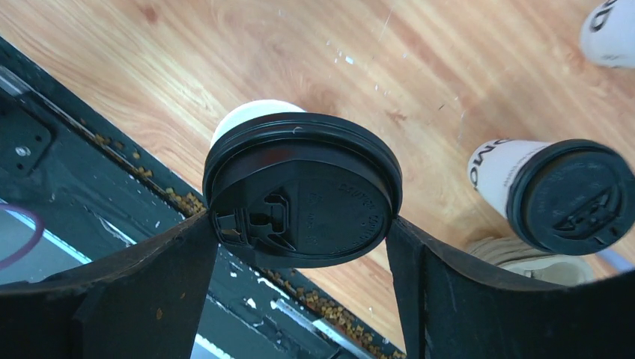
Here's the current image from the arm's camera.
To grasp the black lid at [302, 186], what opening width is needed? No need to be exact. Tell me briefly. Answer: About 77 mm, judging by the image.
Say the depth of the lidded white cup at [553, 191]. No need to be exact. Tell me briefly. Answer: 228 mm, roughly.
